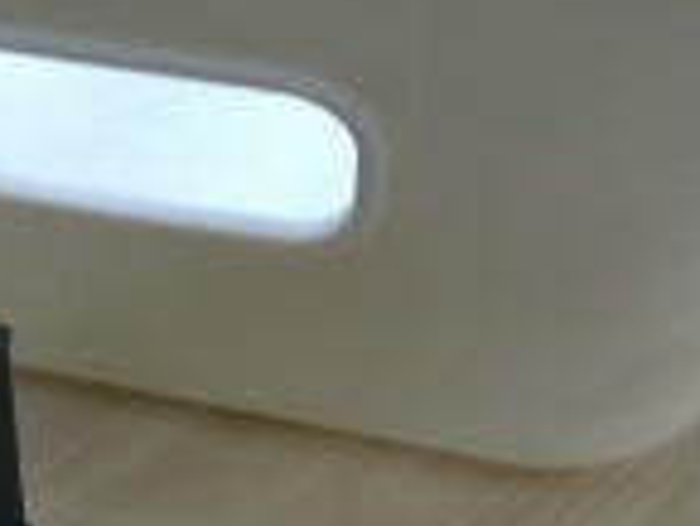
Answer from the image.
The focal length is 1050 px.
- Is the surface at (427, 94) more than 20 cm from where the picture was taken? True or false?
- False
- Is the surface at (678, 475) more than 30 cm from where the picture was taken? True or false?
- False
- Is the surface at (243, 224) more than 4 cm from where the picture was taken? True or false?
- True
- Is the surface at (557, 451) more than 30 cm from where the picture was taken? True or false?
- False
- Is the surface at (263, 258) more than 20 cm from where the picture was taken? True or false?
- False
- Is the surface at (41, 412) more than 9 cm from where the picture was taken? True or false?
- True
